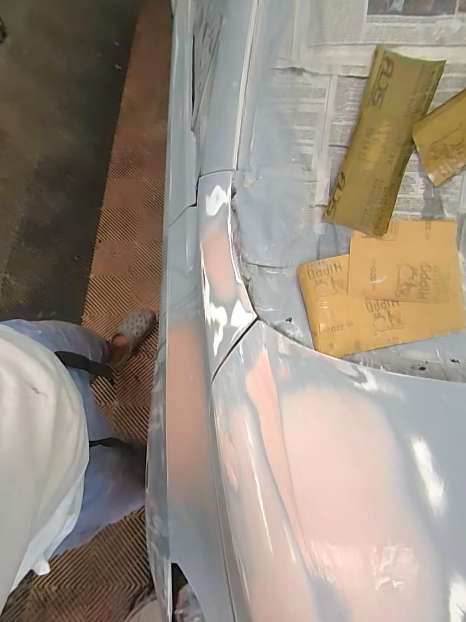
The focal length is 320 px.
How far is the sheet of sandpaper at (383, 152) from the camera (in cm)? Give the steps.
Edges: (410, 57), (356, 230)
True size ≈ 24.9 cm
Size in the image = √((410 − 356)² + (230 − 57)²) = 181 px
Depth = focal length × true size / size in the image = 320 × 24.9 / 181 = 44.0 cm
